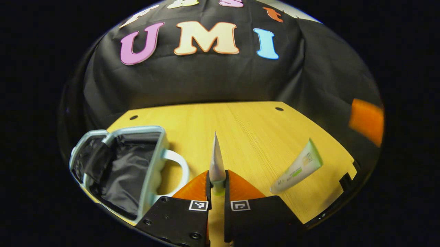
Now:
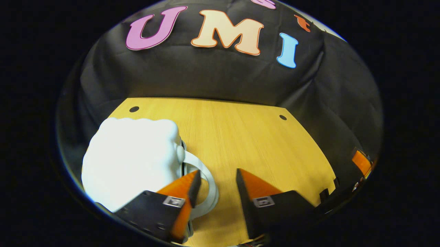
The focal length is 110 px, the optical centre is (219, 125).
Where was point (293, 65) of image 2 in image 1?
[276, 56]
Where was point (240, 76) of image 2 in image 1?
[225, 76]
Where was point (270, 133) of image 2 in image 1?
[265, 124]
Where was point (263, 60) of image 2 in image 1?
[244, 57]
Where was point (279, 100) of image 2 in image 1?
[273, 94]
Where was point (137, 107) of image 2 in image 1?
[136, 116]
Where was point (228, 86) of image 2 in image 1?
[217, 87]
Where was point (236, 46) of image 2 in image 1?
[215, 48]
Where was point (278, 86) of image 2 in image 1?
[268, 79]
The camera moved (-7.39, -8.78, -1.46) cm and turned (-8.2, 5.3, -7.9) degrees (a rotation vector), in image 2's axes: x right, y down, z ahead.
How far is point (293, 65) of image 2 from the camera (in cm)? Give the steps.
Match in image 1: (276, 56)
Lens distortion: too large to triangulate
Depth by eye ~ 47.7 cm
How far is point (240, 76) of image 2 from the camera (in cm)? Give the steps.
Match in image 1: (225, 76)
Lens distortion: too large to triangulate
Depth by eye ~ 51.3 cm
